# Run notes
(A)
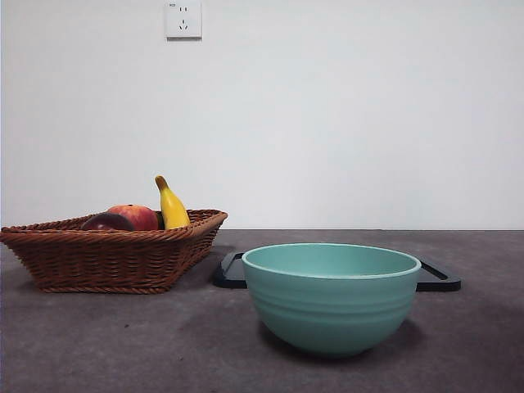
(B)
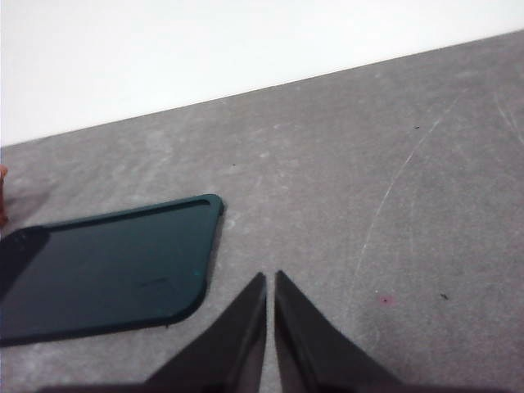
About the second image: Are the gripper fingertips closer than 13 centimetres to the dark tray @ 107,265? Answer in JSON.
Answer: {"answer": false}
